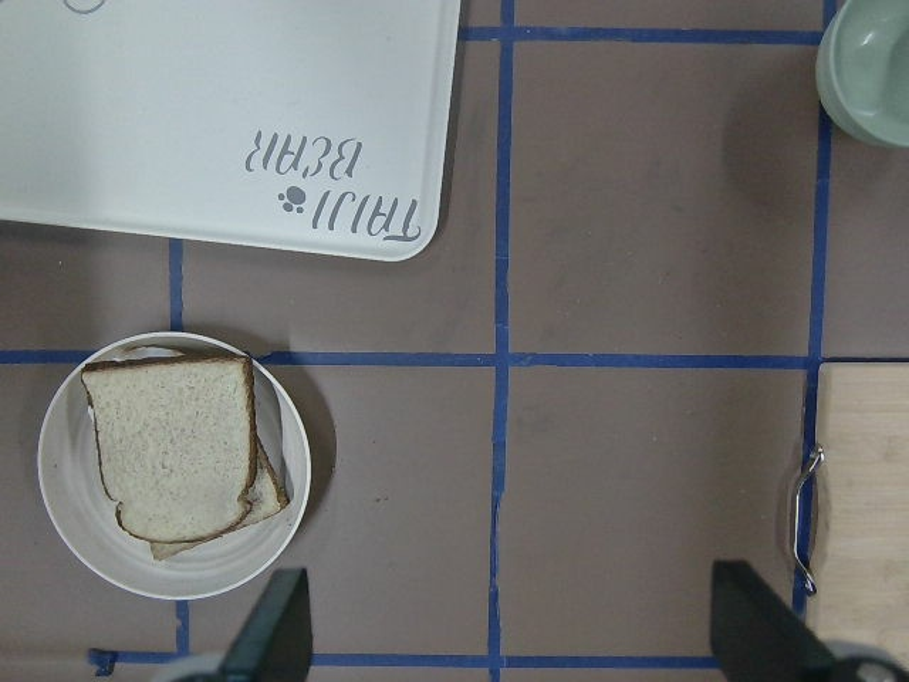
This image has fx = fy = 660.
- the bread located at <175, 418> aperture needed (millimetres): 105
